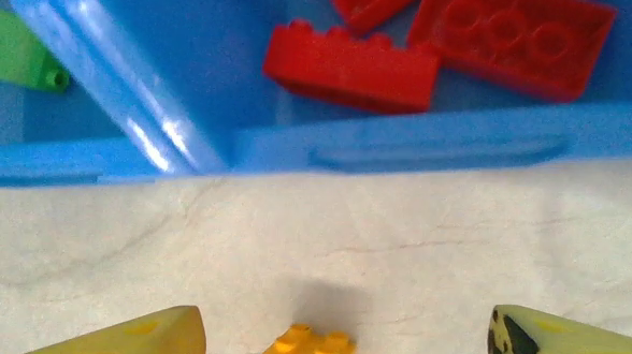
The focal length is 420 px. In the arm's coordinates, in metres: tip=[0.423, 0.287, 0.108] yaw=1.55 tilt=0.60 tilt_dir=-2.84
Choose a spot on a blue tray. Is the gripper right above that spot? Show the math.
Blue tray: at (429, 150)
Where the gripper would land: (390, 273)
Gap right in the image ≈ 0.018 m
Gap up in the image ≈ 0.044 m
Image right, in the arm's axes = (cos(yaw), sin(yaw)) = (cos(1.55), sin(1.55)) = (0.021, 1.000)
Image up, in the arm's axes = (-sin(yaw), cos(yaw)) = (-1.000, 0.021)
Move = gap right × image right + gap up × image up = 0.018 × (0.021, 1.000) + 0.044 × (-1.000, 0.021) = (-0.044, 0.019) m
Goal = tip + move = (0.423, 0.287) + (-0.044, 0.019) = (0.379, 0.306) m
Length of the move = √((-0.044)² + 0.019²) = 0.048 m
Lined up (within 0.02 m)? 0.048 ≥ 0.02, so no
